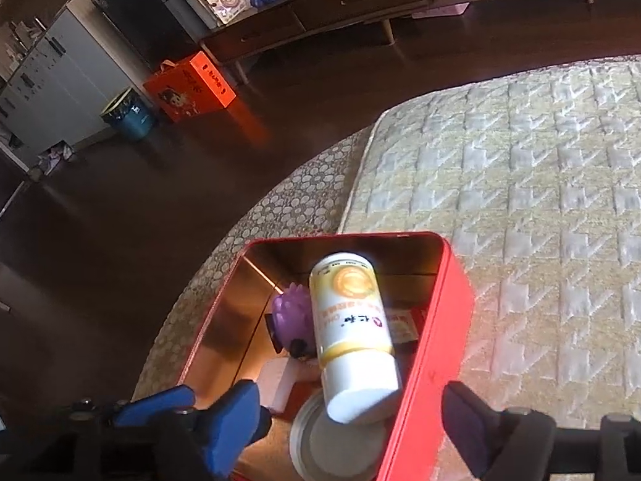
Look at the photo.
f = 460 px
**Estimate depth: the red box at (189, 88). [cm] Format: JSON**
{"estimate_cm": 201.5}

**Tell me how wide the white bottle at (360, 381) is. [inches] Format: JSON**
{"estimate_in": 1.7}

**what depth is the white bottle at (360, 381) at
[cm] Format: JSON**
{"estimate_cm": 23.7}

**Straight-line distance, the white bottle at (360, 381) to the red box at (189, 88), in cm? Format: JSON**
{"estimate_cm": 219.5}

